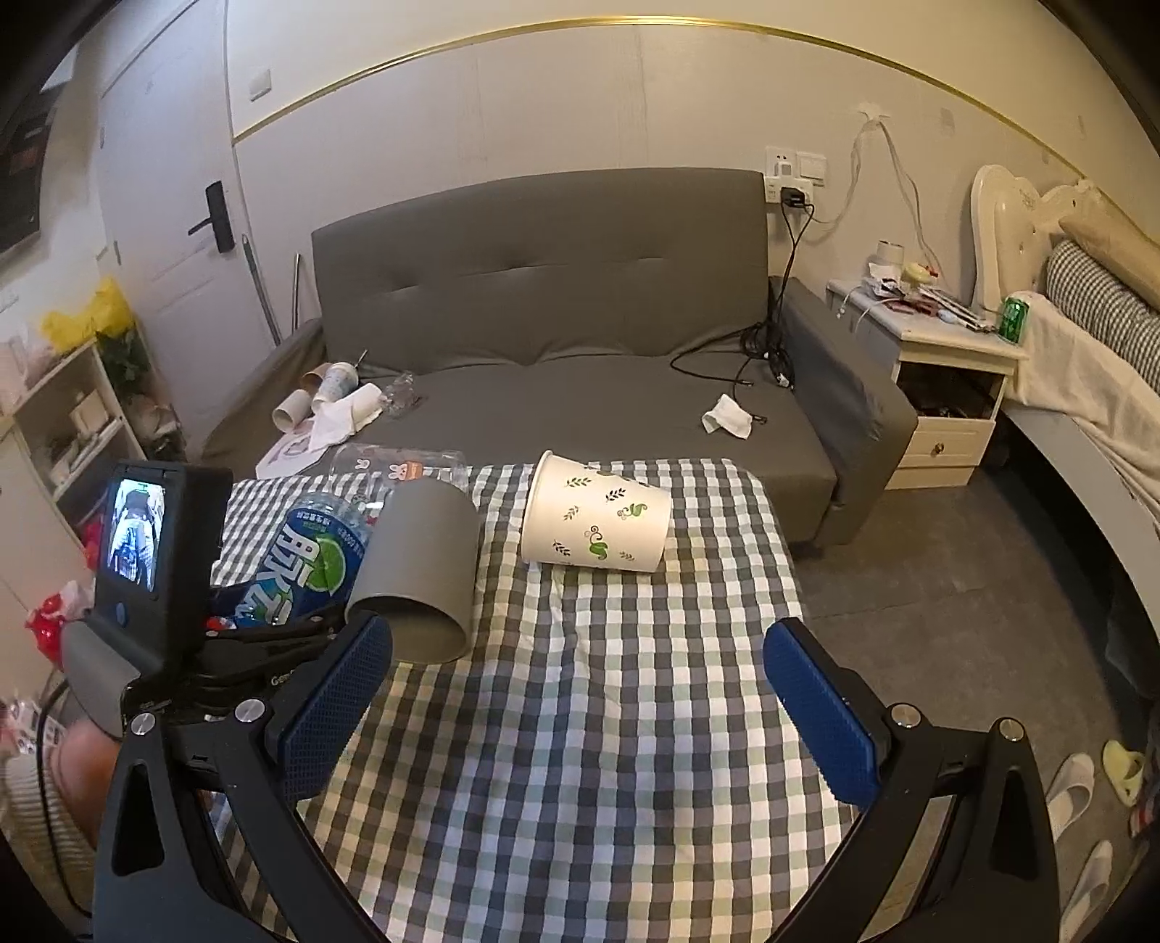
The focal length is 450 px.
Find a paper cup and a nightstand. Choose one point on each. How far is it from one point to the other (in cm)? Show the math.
Paper cup: at (586, 515), depth ≈ 25.3 cm
Nightstand: at (960, 410), depth ≈ 90.2 cm
Difference across the image ≈ 108.7 cm
Depth difference = 90.2 - 25.3 = 64.9 cm
Total distance = √(difference across the image² + depth difference²) = √(108.7² + 64.9²) = 126.6 cm
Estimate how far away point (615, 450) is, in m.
0.737
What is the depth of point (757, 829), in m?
0.154
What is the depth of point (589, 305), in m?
0.971
